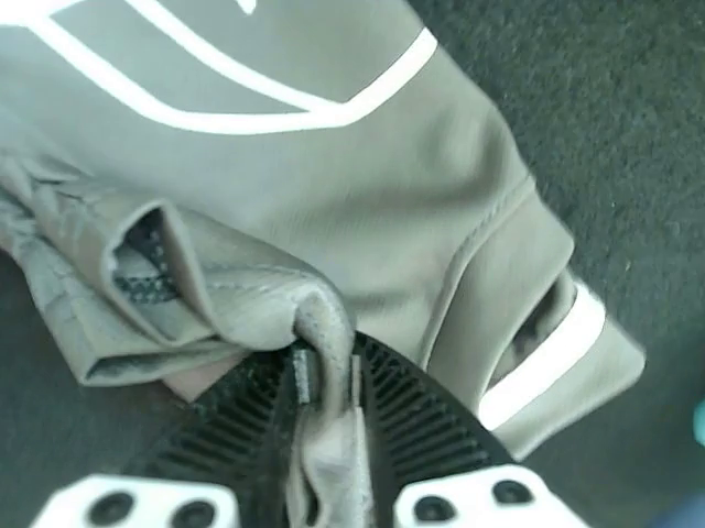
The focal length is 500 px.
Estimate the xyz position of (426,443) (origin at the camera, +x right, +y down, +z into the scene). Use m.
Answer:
(0.014, 0.034, 0.091)

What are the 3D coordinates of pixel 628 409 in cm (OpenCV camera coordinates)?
(10.3, 5.6, 18.4)

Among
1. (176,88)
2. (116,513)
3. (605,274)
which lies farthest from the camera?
(605,274)

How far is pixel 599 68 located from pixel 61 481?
227 millimetres

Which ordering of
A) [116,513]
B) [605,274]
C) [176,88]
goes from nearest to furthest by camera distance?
[116,513] → [176,88] → [605,274]

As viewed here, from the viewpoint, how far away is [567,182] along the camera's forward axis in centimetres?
15.2

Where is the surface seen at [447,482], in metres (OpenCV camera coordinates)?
(0.016, 0.036, 0.080)

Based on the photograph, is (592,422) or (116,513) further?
(592,422)

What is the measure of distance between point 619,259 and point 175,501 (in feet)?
0.485

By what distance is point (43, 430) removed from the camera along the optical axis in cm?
17.7

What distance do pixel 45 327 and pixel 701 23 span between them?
21.6 centimetres

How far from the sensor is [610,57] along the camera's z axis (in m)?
0.140

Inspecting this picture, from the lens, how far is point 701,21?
0.453ft

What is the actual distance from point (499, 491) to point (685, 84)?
13.0cm

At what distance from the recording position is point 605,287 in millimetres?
166

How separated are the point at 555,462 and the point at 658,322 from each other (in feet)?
0.213

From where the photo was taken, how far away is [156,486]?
7.6cm

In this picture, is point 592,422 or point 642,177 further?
point 592,422

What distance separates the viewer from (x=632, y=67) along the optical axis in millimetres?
142

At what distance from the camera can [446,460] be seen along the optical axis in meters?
0.087

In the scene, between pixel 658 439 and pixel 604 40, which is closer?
pixel 604 40

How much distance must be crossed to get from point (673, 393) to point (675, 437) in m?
0.021

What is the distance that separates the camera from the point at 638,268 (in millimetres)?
164
